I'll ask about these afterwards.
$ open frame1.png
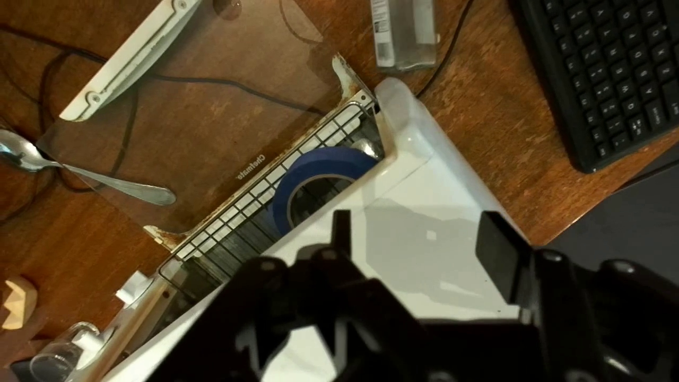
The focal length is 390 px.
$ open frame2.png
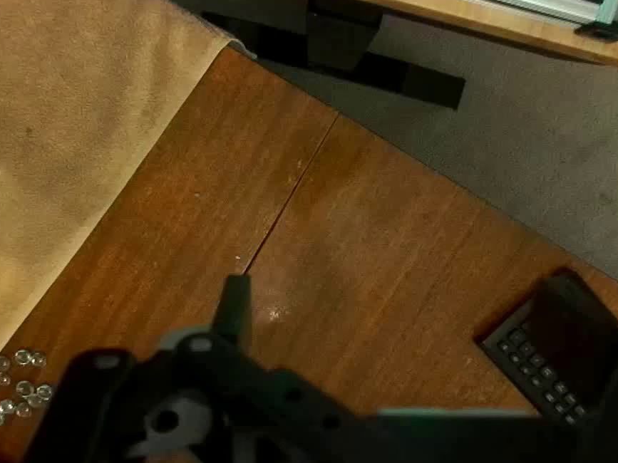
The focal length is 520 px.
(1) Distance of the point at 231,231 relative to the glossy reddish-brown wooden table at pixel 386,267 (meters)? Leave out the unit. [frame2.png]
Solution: 0.186
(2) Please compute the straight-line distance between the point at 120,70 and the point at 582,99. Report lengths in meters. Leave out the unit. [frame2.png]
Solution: 1.186
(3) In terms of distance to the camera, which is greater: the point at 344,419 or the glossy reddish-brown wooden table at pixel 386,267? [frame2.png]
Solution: glossy reddish-brown wooden table at pixel 386,267
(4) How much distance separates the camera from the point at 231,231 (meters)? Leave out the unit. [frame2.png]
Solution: 0.607
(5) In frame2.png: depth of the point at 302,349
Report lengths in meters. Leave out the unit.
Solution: 0.631
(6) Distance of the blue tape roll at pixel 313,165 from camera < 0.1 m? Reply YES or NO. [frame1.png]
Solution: NO.
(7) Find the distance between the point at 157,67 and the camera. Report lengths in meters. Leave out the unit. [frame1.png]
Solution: 0.380
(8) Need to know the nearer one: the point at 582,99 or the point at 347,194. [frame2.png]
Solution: point at 347,194
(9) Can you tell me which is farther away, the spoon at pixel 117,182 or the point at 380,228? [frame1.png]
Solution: spoon at pixel 117,182
